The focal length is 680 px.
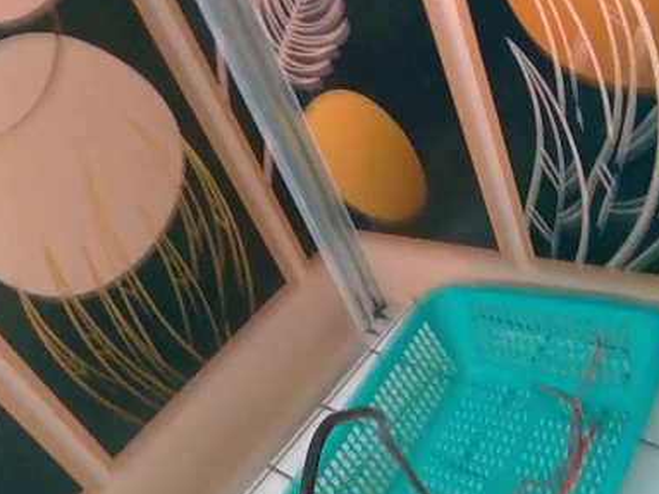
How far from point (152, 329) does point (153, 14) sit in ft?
1.099

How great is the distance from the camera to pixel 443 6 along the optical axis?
1.982 feet

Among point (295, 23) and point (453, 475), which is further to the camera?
point (295, 23)

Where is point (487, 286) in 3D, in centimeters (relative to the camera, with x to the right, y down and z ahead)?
(17.0, 4.3, 74.1)

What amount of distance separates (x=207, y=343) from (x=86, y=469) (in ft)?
0.645

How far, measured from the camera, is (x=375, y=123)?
0.752 m

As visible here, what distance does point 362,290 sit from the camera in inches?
37.87

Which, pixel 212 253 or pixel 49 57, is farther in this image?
pixel 212 253

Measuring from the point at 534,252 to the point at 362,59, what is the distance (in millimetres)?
268

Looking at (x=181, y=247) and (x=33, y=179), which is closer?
(x=33, y=179)

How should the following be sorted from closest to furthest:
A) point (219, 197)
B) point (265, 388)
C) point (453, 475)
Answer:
1. point (453, 475)
2. point (219, 197)
3. point (265, 388)

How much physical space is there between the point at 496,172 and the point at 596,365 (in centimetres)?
21.6

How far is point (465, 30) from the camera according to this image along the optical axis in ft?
1.988

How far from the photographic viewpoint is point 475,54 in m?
0.615

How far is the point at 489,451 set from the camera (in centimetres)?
68.9

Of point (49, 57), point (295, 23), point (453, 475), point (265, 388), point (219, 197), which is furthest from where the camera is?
point (265, 388)

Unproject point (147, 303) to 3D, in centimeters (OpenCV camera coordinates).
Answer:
(-20.3, 6.3, 74.4)

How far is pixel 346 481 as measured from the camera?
2.244 ft

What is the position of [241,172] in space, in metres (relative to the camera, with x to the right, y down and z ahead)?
(-0.105, -0.087, 0.812)

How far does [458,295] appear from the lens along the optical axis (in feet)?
2.454

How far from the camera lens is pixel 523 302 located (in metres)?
0.702

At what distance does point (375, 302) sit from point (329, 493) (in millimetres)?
374

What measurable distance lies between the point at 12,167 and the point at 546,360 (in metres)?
0.567
